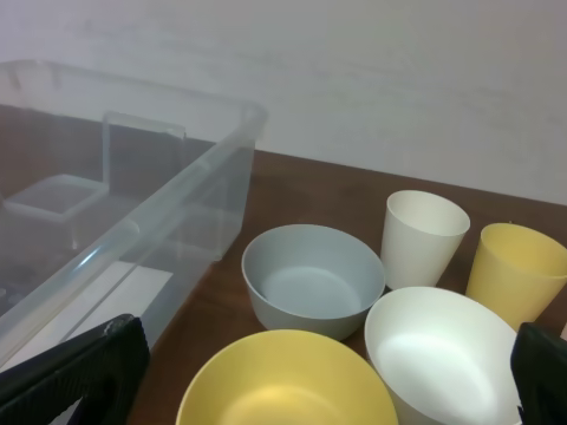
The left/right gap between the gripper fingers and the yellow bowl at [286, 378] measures 1 inch left.
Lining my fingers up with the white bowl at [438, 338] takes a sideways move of 4 inches right.
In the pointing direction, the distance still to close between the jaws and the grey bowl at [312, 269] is 10 inches.
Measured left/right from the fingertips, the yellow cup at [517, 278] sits 6 inches right.
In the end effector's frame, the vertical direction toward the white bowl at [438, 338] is down.
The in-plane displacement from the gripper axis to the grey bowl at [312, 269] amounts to 1 inch left and 6 inches down.
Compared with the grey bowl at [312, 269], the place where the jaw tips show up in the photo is lower.
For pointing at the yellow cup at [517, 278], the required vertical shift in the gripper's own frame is down.
